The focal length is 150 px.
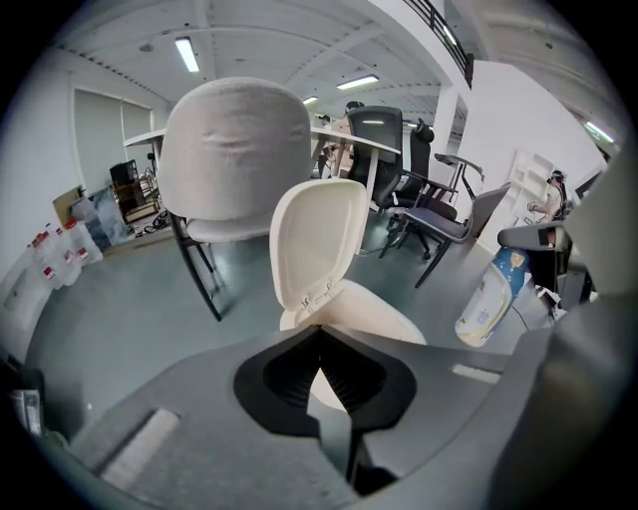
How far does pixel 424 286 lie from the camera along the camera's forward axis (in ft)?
2.980

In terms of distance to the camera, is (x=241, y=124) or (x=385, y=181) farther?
(x=385, y=181)

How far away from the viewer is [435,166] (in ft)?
5.028

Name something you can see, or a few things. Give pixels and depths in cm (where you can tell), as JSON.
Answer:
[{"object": "held bottle", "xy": [489, 296]}, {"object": "open lid", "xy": [320, 239], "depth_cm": 24.6}]

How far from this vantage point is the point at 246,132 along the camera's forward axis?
0.624ft

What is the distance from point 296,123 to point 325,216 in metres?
0.191

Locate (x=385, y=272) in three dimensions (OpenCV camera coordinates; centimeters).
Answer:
(47.1, 14.3, 98.9)

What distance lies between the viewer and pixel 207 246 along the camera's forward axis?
0.969 meters

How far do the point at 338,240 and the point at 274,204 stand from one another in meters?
0.179

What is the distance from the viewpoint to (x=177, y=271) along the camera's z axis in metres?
0.752

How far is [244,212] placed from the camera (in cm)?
31.0

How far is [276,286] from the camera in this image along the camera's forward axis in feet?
0.659

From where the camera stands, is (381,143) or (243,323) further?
(381,143)

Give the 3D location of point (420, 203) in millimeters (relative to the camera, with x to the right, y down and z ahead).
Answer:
(826, -389, 1047)

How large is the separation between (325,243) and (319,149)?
0.737m

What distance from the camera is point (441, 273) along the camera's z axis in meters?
1.045

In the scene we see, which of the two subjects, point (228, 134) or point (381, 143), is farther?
point (381, 143)

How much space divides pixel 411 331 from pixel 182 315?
35.68 inches
